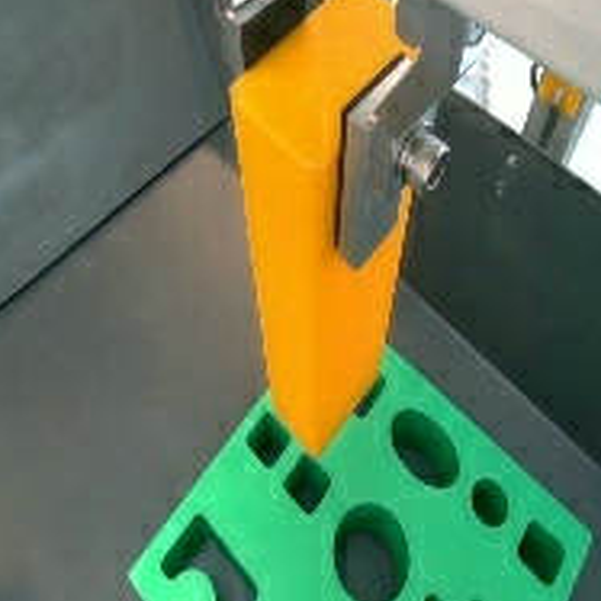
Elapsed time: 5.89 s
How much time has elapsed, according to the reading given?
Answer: The elapsed time is 5.89 s.
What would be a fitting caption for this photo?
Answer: A gripper holds a long block above a board full of cut-out holes.
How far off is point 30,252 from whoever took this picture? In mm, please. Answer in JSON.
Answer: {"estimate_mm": 496}
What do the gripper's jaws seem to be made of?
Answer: They seem to be made of metal.
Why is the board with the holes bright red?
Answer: The board isn't red; it is green.
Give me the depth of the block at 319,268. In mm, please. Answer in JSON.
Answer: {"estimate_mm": 146}
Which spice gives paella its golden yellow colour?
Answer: Saffron
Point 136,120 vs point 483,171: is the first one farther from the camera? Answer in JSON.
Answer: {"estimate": true}
